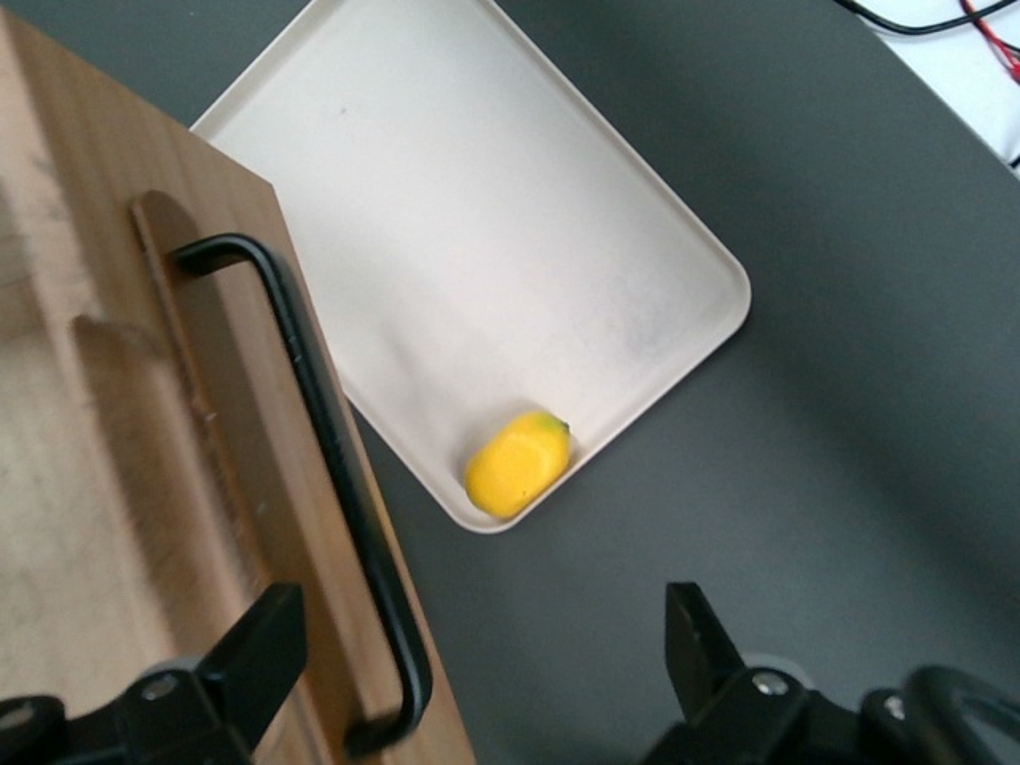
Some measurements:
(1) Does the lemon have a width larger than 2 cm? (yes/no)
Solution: yes
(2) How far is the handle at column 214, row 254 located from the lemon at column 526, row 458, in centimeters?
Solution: Best guess: 25.1 cm.
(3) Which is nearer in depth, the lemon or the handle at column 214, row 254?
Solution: The nearer one is the handle.
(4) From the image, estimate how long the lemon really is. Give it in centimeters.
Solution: Somewhere around 8.1 cm.
